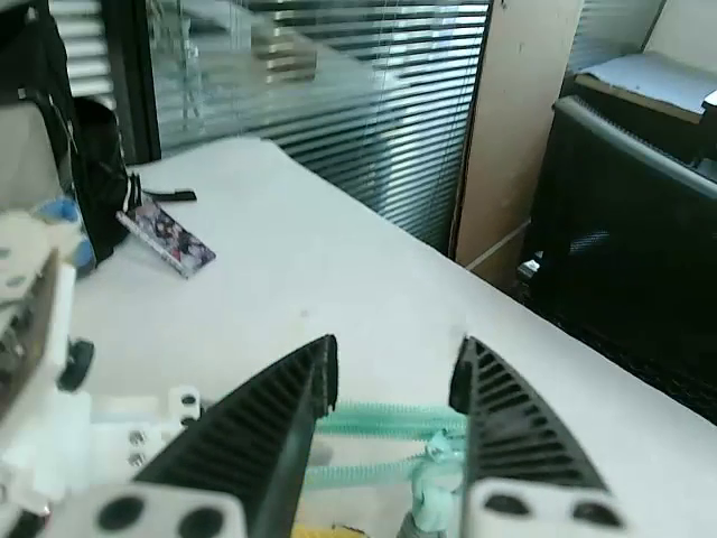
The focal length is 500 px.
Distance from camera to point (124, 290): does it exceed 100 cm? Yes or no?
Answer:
No
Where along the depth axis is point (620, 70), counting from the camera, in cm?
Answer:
Approximately 175.5 cm
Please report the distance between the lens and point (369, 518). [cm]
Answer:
Approximately 37.2 cm
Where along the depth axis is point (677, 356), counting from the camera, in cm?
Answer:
Approximately 66.8 cm
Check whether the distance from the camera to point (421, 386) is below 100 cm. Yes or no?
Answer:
Yes
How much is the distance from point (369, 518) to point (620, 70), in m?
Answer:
Approximately 1.849 m
